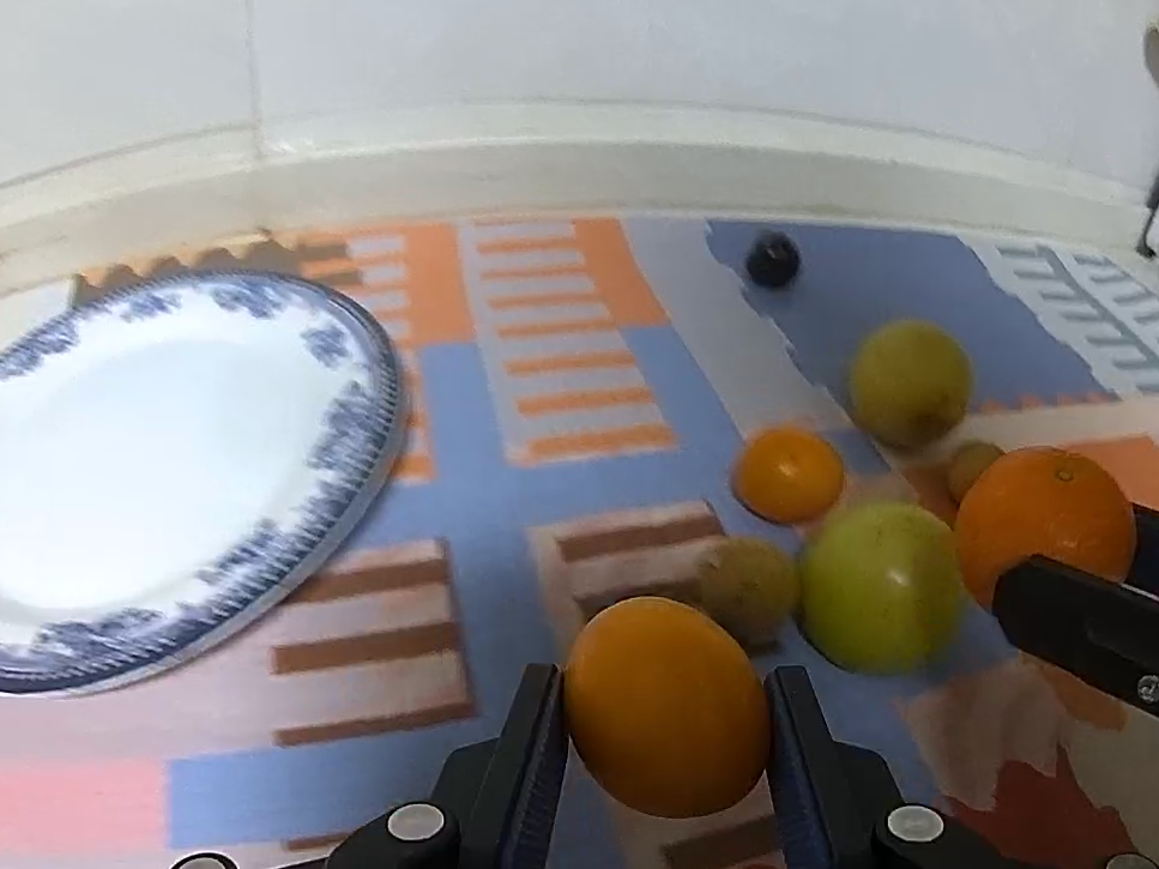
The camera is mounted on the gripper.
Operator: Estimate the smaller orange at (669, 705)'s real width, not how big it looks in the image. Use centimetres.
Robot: Just about 3.1 centimetres.
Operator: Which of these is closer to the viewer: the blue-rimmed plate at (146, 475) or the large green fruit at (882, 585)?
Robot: The nearer one is the large green fruit.
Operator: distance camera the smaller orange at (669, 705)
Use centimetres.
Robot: The depth is 10.5 centimetres.
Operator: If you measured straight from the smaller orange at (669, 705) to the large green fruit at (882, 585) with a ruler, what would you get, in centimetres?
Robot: About 9.7 centimetres, straight-line.
